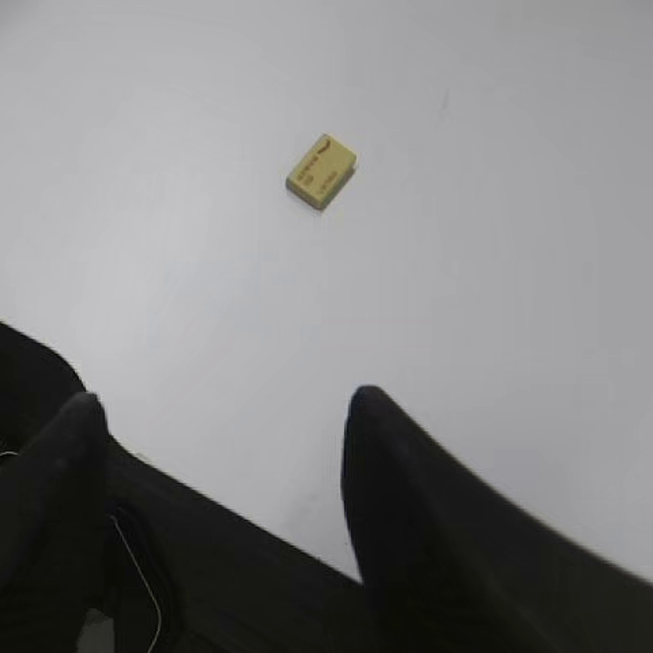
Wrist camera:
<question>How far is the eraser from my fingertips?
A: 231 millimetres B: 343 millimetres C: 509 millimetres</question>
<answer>A</answer>
